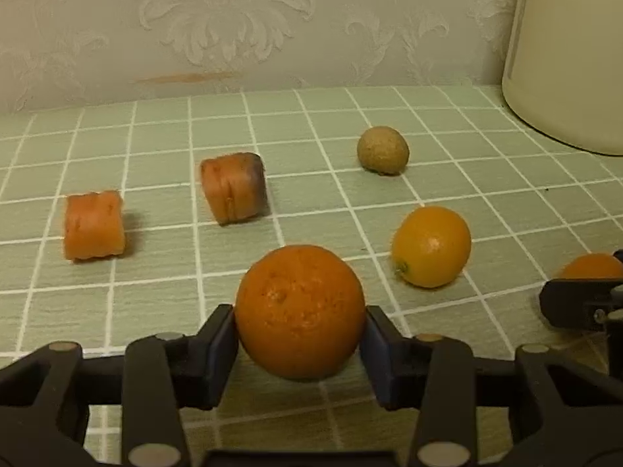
- The brownish round fruit at pixel (383, 151) or the big orange at pixel (301, 312): which is more compact in the real world?
A. the big orange
B. the brownish round fruit
- B. the brownish round fruit
- What depth direction, closer to the camera or farther from it, takes the big orange at pixel (301, 312) to the brownish round fruit at pixel (383, 151)?
A. farther
B. closer
- A. farther
- Direction in the image for moving the big orange at pixel (301, 312) to the brownish round fruit at pixel (383, 151)? Select up or down.
A. up
B. down
- A. up
